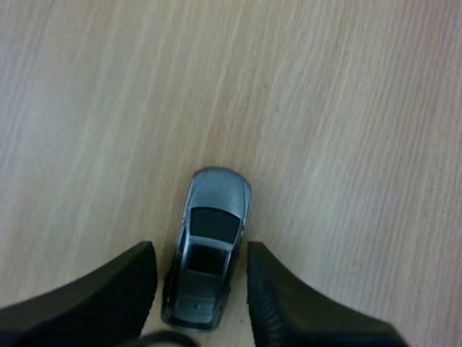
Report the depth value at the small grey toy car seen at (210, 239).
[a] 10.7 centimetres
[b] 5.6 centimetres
[a] 10.7 centimetres
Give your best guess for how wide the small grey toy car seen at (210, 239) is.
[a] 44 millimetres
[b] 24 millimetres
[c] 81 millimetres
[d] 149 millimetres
[b] 24 millimetres
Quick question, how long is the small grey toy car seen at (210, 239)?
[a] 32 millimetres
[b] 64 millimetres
[b] 64 millimetres
